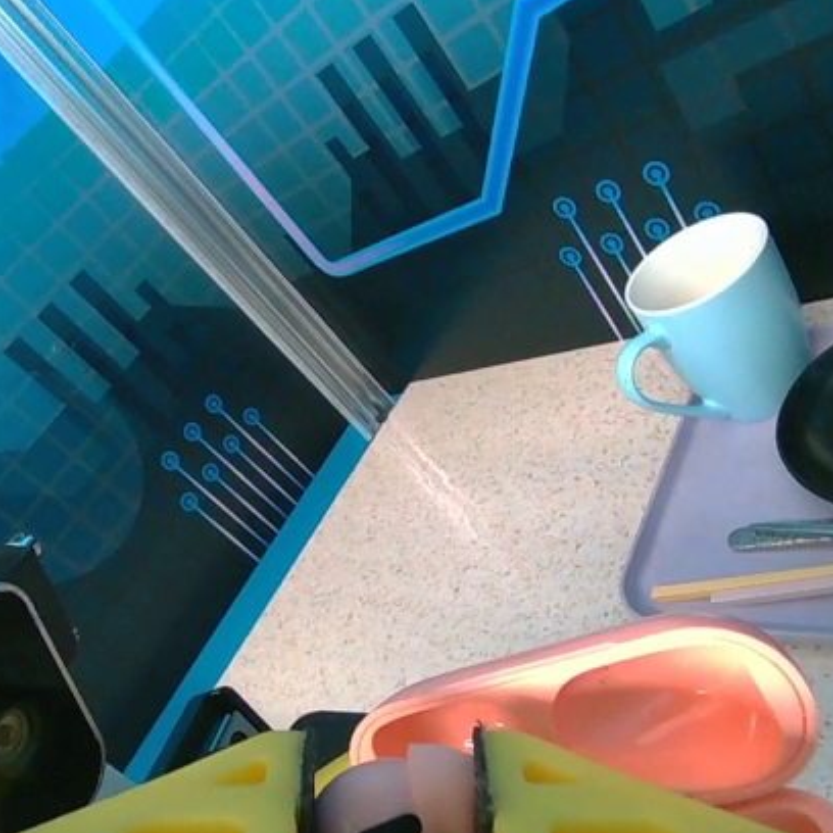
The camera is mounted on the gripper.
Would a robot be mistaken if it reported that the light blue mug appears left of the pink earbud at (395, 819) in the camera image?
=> Yes
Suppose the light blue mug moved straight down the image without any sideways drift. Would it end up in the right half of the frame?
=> Yes
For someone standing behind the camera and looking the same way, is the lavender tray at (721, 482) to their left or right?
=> Right
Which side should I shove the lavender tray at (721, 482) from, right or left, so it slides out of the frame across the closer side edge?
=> Left
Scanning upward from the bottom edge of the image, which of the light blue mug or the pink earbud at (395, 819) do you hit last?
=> The light blue mug
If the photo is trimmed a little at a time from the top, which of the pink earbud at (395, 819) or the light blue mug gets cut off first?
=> The light blue mug
